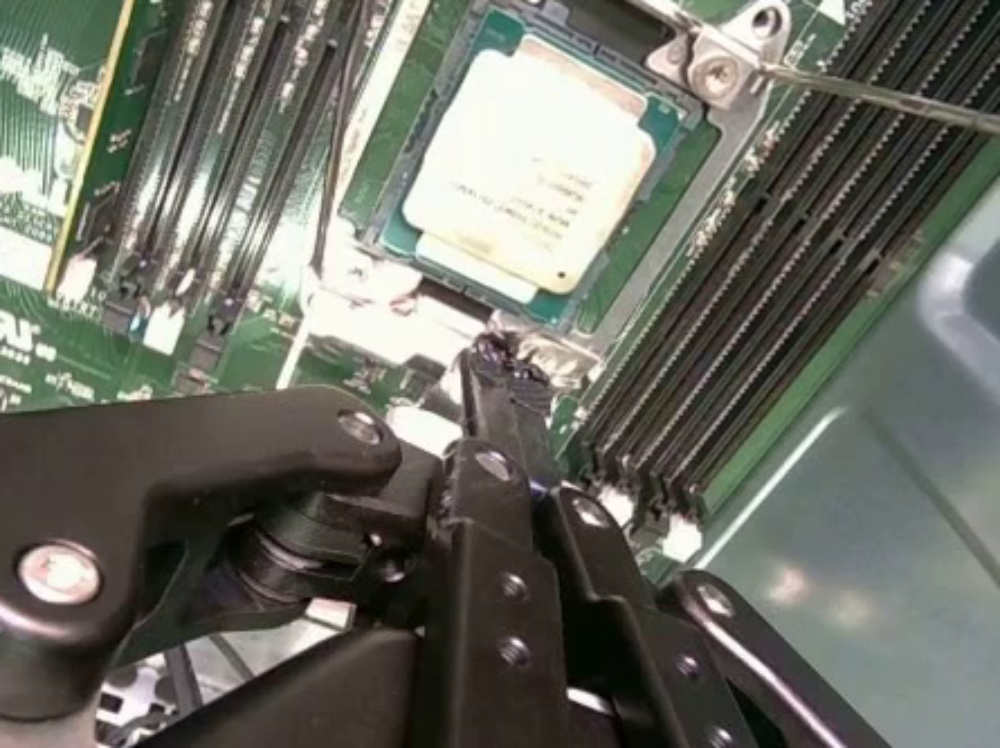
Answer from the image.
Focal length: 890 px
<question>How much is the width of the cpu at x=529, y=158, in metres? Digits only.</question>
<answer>0.043</answer>
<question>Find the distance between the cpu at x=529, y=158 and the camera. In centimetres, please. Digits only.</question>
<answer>18.1</answer>
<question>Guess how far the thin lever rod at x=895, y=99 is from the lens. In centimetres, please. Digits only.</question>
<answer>13.4</answer>
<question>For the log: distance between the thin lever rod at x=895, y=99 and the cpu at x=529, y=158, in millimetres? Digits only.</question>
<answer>69</answer>
